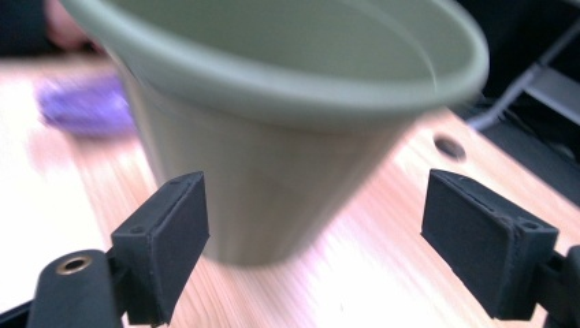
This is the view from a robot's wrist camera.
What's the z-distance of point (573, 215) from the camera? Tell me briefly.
39.3 cm from the camera.
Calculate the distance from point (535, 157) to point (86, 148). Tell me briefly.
~206.8 cm
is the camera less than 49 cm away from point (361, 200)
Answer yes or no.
Yes.
